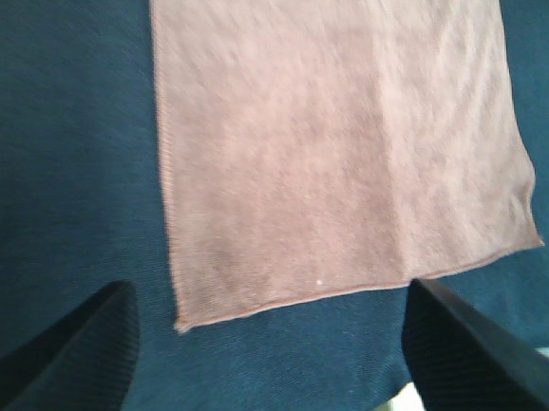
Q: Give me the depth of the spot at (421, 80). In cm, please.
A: 35.5
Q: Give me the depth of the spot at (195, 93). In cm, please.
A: 25.7
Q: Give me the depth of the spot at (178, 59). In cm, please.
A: 25.3
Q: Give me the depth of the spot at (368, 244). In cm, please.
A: 31.4
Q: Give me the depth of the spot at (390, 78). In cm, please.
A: 33.8
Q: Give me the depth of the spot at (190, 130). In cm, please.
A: 25.4
